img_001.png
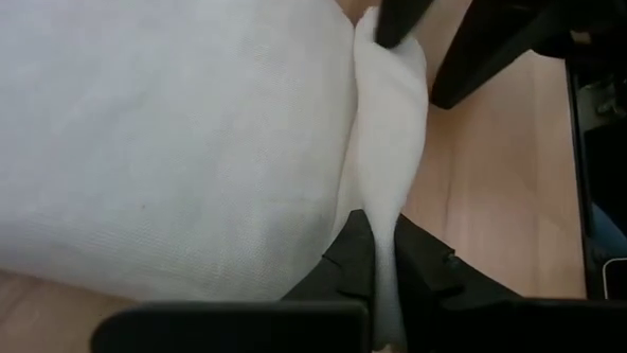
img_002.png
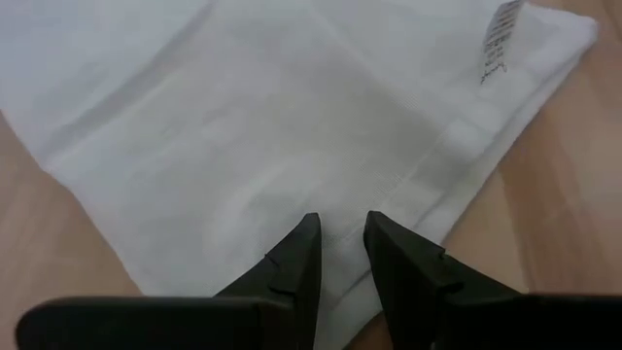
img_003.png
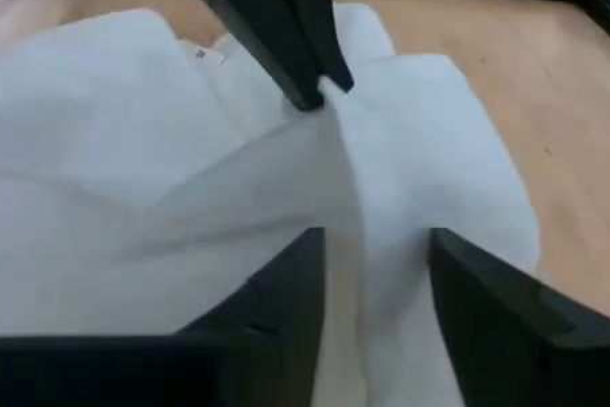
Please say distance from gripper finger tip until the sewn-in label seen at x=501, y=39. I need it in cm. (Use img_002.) 10.7 centimetres.
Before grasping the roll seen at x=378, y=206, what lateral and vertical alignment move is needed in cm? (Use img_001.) Right 0.1 centimetres, up 1.2 centimetres.
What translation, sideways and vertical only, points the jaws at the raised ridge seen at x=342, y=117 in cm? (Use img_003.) Left 0.9 centimetres, up 3.1 centimetres.
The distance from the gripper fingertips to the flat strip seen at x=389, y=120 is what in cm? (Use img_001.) 3.7 centimetres.
